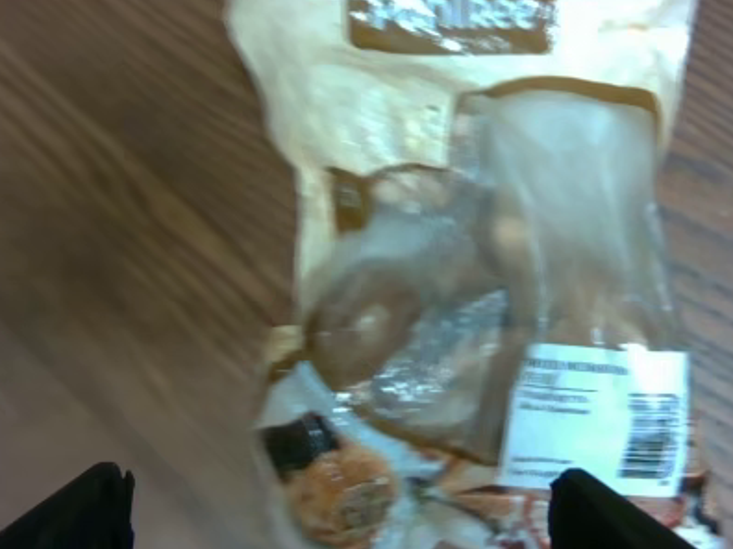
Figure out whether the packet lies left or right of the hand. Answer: right
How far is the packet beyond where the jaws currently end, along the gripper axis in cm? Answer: 12.9 cm
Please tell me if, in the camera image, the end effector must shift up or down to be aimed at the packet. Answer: up
